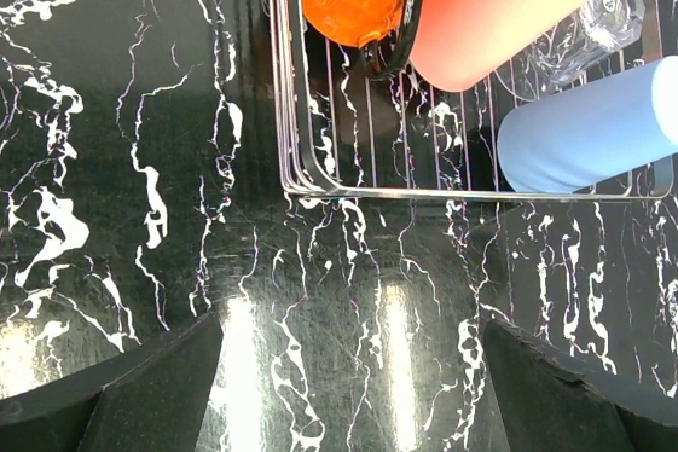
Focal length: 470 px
As the camera sees it, are both 'the gripper isn't left of the light blue cup' and 'the light blue cup isn't right of the gripper' true?
1. yes
2. no
Answer: 2.
If I slice the image with a vertical cut through the gripper, which piece, left or right, would not contain the light blue cup?
1. right
2. left
Answer: 2.
